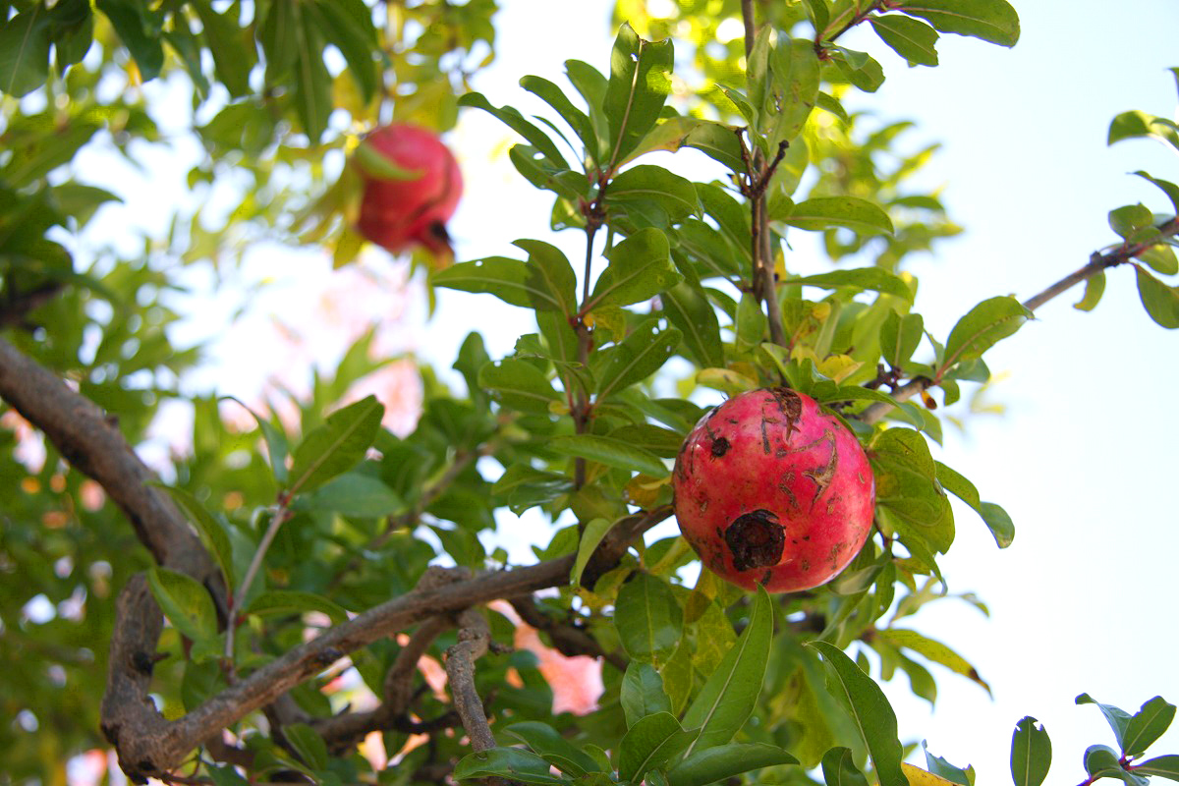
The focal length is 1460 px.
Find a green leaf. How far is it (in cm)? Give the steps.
Pixel: (733, 681)
Endpoints: (690, 755), (768, 596)
Apparent span = √((768 − 690)² + (755 − 596)²) = 177 px
True span ≈ 6.8 cm
Distance = focal length × true span ÷ apparent span = 1460 × 6.8 ÷ 177 = 56.1 cm
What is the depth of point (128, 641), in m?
0.756
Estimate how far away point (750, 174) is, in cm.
63.3
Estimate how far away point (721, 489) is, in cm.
58.6
